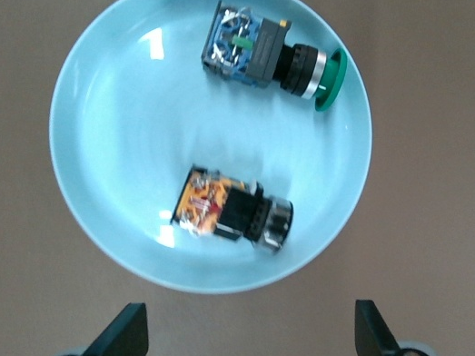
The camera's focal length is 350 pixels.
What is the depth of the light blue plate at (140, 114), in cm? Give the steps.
Actual size ≈ 18.3 cm
Edge pixels: (50, 133), (371, 133)
Apparent size = 371 - 50 = 321 px
Distance = focal length × actual size / apparent size = 350 × 18.3 / 321 = 20.0 cm
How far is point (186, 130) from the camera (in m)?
0.22
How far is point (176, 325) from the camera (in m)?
0.24
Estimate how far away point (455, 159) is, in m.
0.26
